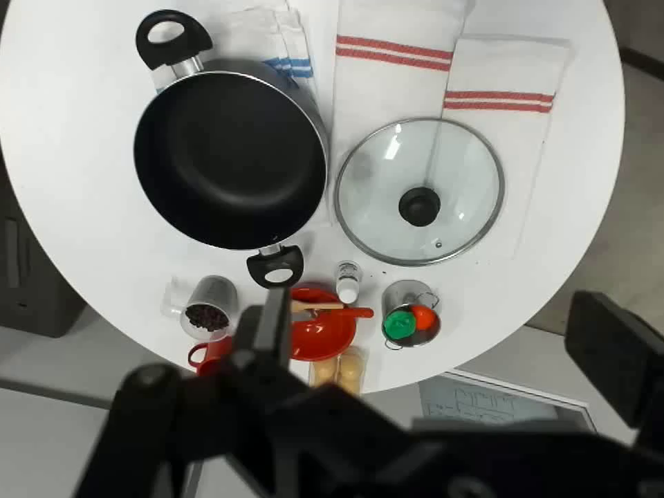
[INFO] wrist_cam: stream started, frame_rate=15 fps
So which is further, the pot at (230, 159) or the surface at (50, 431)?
surface at (50, 431)
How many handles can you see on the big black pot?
Two handles
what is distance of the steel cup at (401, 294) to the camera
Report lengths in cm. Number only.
85.1
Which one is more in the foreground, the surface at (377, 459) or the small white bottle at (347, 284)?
surface at (377, 459)
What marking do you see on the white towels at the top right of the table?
Red stripes
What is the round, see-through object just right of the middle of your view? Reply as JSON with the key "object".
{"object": "glass lid"}
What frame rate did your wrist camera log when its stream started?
The logged frame rate was 15 fps.
